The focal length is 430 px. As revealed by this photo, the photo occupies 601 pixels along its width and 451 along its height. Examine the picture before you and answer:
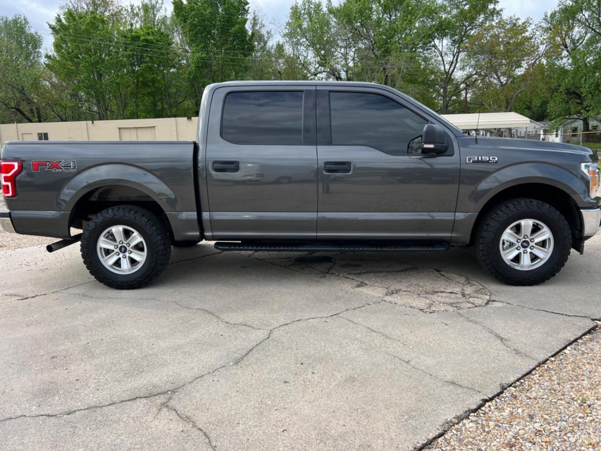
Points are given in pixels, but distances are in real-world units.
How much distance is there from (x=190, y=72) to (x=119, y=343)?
122 ft

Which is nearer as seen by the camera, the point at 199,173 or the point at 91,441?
the point at 91,441

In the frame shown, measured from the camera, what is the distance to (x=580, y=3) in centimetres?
3691

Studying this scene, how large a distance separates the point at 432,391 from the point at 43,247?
20.1ft

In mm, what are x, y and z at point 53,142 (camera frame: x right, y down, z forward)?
(-2435, -817, 4277)

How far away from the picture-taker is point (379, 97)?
4.29 m

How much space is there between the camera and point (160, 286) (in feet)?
15.0

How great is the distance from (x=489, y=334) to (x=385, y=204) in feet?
4.99

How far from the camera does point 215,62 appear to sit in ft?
123

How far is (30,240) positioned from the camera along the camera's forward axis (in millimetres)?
7062

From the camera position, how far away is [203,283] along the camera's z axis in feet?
15.3

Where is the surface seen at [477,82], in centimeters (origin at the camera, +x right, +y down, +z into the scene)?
(1746, -1412, 4272)

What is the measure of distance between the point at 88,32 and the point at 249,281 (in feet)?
127

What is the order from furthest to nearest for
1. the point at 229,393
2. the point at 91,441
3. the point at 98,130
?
the point at 98,130 > the point at 229,393 > the point at 91,441

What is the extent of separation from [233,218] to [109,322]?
1454mm

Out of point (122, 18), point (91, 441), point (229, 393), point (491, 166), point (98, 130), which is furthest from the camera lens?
point (122, 18)

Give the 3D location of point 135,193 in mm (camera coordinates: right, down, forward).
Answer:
(-1691, -328, 4453)

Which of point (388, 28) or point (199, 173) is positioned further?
point (388, 28)

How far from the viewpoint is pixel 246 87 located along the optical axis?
14.4 feet

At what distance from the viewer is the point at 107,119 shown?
42156 millimetres

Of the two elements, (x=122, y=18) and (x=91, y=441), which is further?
(x=122, y=18)

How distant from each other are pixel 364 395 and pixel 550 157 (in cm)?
304

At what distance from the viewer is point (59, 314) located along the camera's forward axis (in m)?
3.86
